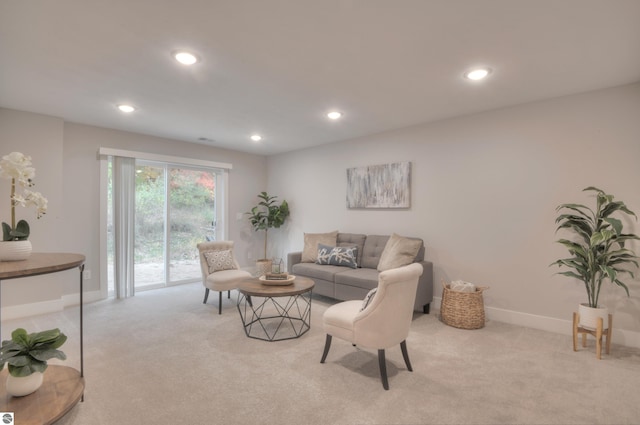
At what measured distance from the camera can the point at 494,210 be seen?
3607 millimetres

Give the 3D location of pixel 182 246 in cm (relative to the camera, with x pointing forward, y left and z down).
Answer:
(540, 241, 60)

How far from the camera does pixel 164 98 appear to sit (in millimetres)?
3303

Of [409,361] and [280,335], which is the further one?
[280,335]

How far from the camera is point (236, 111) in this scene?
3707mm

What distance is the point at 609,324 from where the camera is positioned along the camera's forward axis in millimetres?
2736

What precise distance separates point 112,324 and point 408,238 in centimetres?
365

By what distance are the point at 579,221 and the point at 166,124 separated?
4958 millimetres

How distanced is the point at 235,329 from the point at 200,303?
1.19m

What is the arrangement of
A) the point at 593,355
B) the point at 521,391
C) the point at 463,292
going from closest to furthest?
the point at 521,391 < the point at 593,355 < the point at 463,292

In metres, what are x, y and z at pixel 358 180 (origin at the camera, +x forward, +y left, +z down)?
(4.92, -0.62, -0.51)

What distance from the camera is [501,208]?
3.56 m

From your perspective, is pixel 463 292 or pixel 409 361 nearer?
pixel 409 361

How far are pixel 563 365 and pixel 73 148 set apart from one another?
6.04m

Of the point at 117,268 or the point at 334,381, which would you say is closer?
the point at 334,381

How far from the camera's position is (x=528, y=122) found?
339 centimetres

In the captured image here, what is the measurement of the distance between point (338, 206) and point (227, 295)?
7.42 ft

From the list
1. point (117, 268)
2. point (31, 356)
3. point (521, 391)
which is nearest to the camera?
point (31, 356)

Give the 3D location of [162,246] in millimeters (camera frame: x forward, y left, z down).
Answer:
(5152, 2635, 569)

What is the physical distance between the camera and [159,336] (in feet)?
10.2

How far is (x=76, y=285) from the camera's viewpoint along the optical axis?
167 inches

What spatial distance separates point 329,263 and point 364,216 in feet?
3.18

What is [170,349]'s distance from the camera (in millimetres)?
2814
